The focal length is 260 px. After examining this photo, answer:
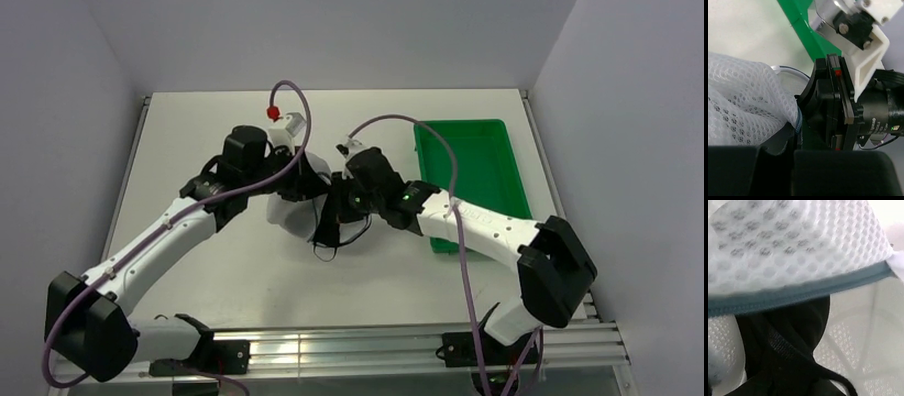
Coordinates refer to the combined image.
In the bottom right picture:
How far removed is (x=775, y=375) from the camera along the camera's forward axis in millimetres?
96

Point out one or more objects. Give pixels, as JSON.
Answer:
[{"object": "bra", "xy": [785, 349]}]

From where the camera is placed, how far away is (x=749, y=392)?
7.9 centimetres

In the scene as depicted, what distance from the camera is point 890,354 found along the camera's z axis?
0.254 metres

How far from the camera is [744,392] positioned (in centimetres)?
7.9
